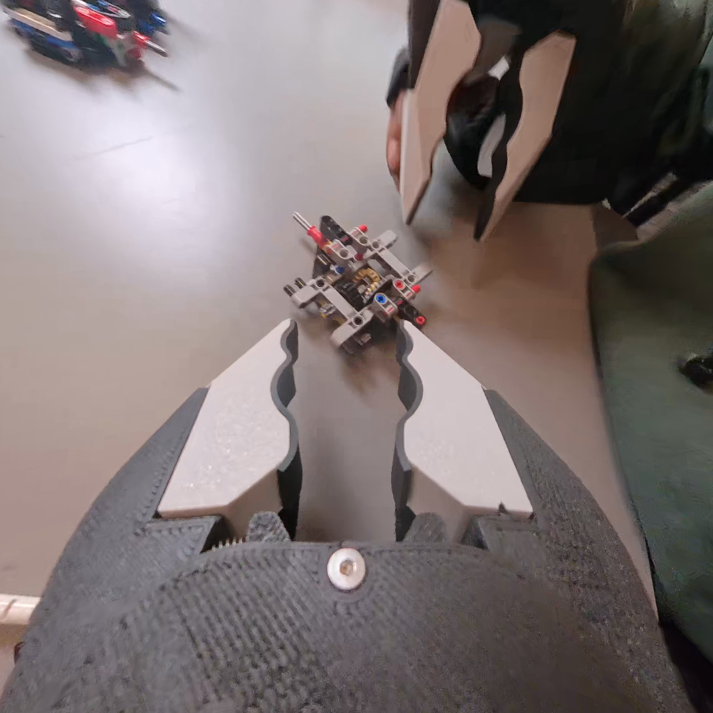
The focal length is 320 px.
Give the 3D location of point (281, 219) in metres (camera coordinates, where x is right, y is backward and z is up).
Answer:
(-0.052, -0.216, 0.095)

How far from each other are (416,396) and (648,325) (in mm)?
218

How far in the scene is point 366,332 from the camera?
0.643ft

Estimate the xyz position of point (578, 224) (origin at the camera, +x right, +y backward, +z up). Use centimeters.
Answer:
(20.8, -30.0, 12.4)

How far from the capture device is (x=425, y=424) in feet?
0.270

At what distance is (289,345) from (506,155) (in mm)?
165

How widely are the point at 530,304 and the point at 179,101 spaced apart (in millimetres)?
307

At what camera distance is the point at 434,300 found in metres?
0.224

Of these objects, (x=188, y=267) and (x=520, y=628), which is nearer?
(x=520, y=628)

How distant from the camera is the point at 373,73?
30.7 centimetres

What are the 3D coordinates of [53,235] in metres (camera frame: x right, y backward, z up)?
(-0.169, -0.171, 0.067)

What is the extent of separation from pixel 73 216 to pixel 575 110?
386mm

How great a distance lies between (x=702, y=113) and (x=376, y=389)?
36.0cm

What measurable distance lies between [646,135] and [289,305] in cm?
35.6

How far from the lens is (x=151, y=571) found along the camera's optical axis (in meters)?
0.053

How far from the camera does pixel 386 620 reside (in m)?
0.045

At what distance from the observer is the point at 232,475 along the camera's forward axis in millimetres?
68

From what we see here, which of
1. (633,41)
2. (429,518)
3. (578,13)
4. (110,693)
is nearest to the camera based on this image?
(110,693)

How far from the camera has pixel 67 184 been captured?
0.184 metres

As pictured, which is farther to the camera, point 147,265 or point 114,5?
point 114,5

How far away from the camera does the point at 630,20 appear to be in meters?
0.226

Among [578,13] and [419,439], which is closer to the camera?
[419,439]

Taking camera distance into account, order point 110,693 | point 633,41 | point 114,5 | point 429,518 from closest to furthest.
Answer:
point 110,693
point 429,518
point 114,5
point 633,41
